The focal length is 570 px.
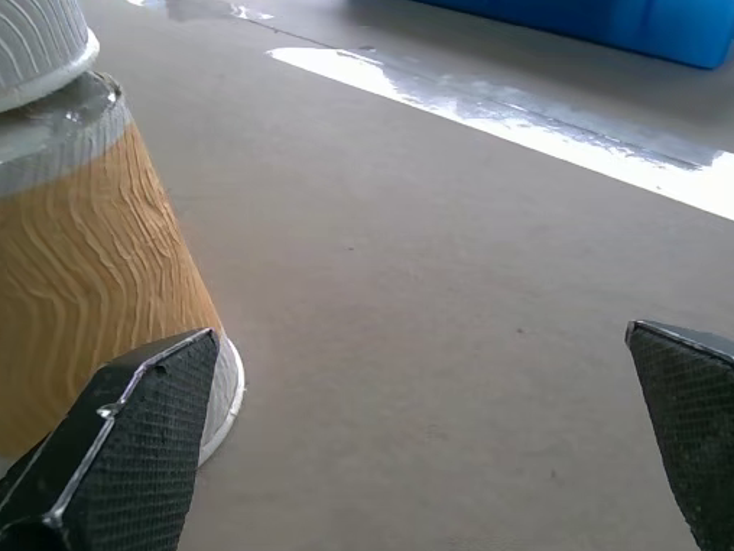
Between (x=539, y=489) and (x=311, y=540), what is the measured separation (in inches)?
2.21

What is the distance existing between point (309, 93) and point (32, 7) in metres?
0.239

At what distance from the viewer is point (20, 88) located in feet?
0.330

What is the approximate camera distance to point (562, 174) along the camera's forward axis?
0.250 m

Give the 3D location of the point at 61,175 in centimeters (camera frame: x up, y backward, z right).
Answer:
(1.8, -10.3, -5.6)

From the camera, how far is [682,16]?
1.075 ft

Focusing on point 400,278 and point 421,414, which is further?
point 400,278

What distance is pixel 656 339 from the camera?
9.0 cm

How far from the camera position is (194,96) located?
1.093 feet

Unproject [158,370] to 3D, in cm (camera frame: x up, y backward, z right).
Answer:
(-1.3, -7.8, -2.9)

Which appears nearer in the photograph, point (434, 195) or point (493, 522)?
point (493, 522)

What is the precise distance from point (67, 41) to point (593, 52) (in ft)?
1.134

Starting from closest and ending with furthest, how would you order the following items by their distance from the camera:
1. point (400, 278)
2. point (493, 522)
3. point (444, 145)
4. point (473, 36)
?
1. point (493, 522)
2. point (400, 278)
3. point (444, 145)
4. point (473, 36)

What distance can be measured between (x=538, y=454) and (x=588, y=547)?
25mm

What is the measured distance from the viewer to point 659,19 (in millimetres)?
337

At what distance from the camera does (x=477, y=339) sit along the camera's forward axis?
0.176m

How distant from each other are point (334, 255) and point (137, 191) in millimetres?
100

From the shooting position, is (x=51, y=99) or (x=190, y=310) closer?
(x=51, y=99)

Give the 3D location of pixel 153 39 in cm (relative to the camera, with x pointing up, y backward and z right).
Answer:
(17.4, -41.7, -15.7)

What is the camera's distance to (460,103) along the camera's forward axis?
314 millimetres

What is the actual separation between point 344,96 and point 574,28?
176 mm

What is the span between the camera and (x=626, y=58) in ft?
1.175

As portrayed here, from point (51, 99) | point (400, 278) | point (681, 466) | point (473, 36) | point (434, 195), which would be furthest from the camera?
point (473, 36)
